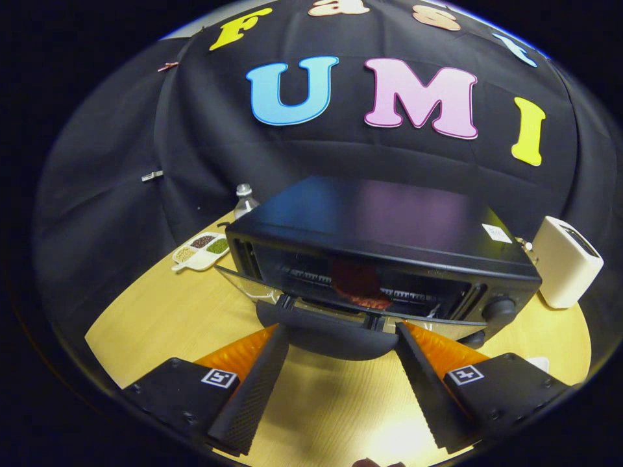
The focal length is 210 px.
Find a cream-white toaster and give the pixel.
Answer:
[566, 262]

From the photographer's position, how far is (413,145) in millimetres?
555

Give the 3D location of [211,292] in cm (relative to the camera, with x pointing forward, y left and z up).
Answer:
(36.6, 19.6, -12.6)

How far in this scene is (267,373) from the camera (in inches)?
3.37

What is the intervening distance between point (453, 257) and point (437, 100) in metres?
0.639

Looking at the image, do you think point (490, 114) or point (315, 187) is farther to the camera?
point (490, 114)

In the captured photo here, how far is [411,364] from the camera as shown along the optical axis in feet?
0.287

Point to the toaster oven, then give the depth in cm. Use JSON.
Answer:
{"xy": [382, 252], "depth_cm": 16.4}

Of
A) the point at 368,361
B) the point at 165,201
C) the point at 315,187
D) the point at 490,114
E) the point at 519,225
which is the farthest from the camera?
the point at 165,201

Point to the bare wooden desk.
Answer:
(333,401)

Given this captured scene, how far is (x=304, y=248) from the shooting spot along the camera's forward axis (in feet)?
0.610

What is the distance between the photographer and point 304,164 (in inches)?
27.09

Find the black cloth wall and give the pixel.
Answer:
[113, 194]

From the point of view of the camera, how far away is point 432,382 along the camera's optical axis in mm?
59

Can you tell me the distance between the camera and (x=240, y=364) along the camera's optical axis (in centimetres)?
8.4

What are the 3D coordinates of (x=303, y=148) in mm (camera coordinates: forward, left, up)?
(659, 35, 326)

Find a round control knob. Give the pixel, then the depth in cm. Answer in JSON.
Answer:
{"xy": [500, 308], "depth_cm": 13.0}

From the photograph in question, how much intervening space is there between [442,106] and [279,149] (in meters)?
0.570

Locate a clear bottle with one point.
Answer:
[244,199]

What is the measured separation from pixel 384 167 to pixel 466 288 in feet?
1.857

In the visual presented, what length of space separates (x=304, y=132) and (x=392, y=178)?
338 millimetres

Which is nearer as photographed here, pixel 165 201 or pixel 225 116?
pixel 225 116

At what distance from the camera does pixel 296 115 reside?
60.4cm
